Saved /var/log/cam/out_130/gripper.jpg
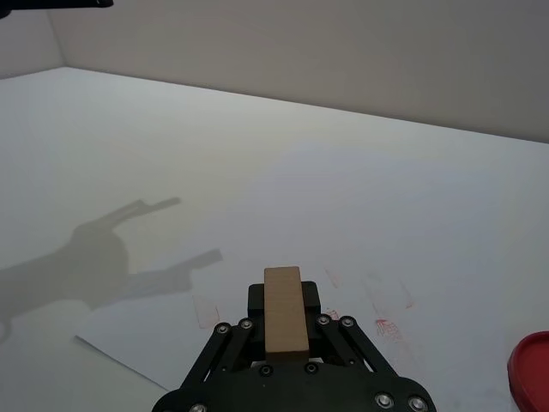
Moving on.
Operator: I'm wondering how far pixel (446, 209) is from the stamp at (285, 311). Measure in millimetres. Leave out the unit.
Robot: 192
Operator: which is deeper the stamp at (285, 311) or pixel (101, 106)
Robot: pixel (101, 106)
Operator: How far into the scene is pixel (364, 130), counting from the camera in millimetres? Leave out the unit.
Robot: 413
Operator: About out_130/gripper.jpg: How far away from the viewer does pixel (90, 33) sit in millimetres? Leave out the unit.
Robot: 658
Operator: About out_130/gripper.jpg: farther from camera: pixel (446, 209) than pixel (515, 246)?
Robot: yes
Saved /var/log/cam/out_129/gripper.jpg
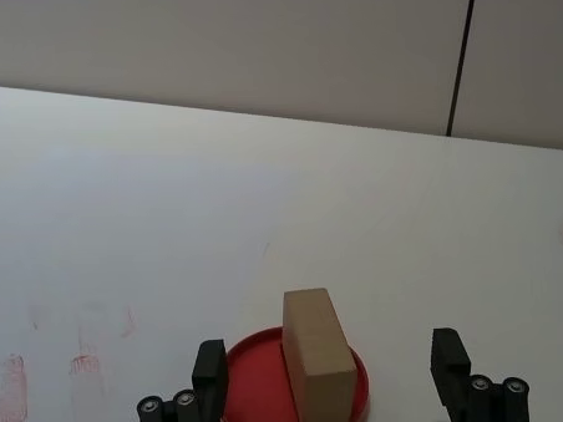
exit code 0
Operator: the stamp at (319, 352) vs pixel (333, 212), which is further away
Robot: pixel (333, 212)
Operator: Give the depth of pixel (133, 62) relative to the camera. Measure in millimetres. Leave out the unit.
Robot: 523
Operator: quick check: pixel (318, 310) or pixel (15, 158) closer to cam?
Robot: pixel (318, 310)
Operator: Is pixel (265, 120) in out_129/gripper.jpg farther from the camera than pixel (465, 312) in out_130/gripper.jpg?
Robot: yes
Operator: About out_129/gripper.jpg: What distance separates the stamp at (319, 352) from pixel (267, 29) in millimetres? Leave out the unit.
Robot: 372
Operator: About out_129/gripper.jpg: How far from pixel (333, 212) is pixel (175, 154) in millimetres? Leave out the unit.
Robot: 156
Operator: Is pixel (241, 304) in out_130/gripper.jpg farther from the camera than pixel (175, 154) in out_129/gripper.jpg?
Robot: no
